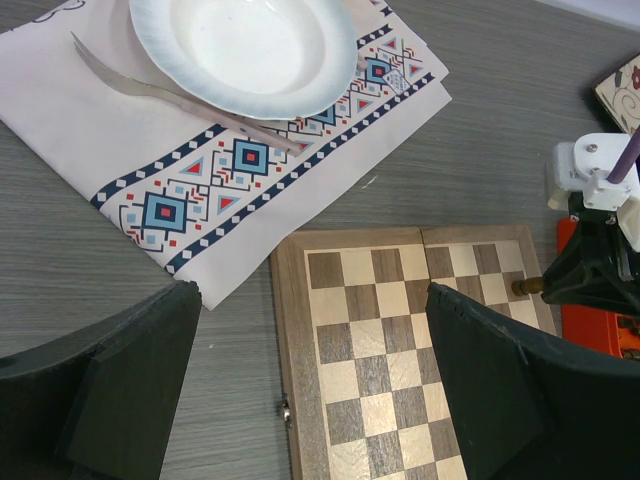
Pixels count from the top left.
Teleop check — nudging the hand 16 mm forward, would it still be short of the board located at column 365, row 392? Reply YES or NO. YES
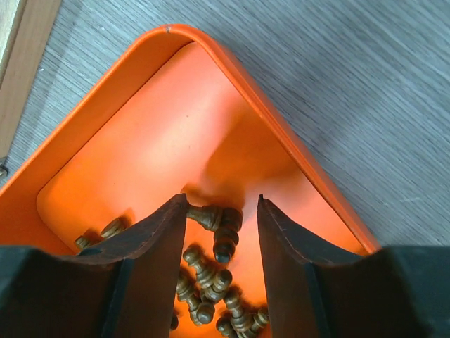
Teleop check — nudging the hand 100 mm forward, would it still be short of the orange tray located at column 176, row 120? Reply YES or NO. NO
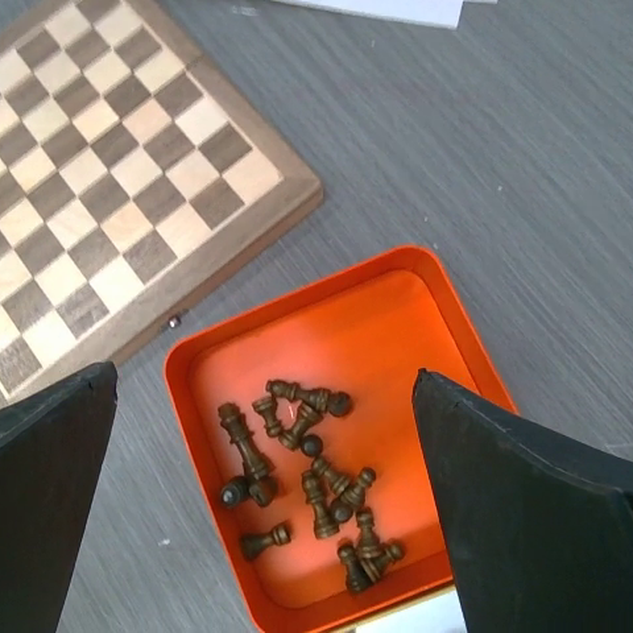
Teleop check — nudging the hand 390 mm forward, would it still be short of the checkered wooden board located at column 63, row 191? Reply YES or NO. NO
